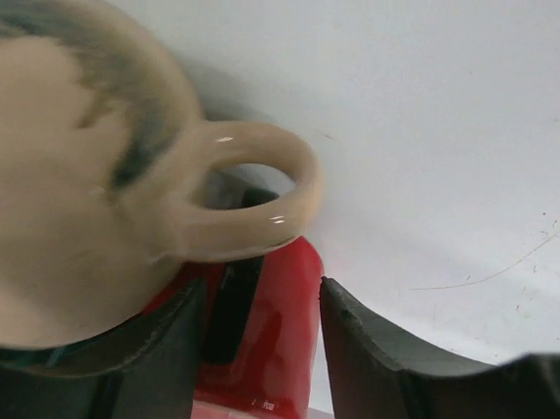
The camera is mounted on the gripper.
If the camera may only move in a straight line, which of the beige mug @ column 58, row 177 or the red mug @ column 271, row 333 is the shorter trip to bump? the beige mug
Suppose each object is pasted where the other one was. Is the red mug @ column 271, row 333 now to the left or right of the beige mug @ column 58, row 177? left
Suppose the robot spins its wrist half a turn around the camera's viewing axis. Would the beige mug @ column 58, row 177 then appear left or right of the red mug @ column 271, row 333? right
